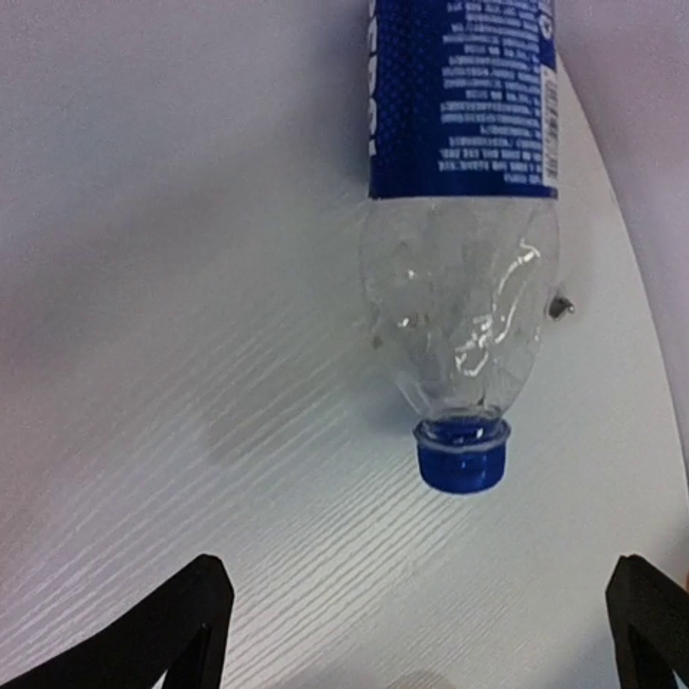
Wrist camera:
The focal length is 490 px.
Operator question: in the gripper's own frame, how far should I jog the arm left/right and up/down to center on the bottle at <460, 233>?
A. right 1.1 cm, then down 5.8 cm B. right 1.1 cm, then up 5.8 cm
B
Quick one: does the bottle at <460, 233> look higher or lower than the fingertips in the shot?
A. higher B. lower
A
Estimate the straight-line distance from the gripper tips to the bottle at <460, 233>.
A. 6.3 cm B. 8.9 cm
B
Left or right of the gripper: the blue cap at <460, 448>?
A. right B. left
A
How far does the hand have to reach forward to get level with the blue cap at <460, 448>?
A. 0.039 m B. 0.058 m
B
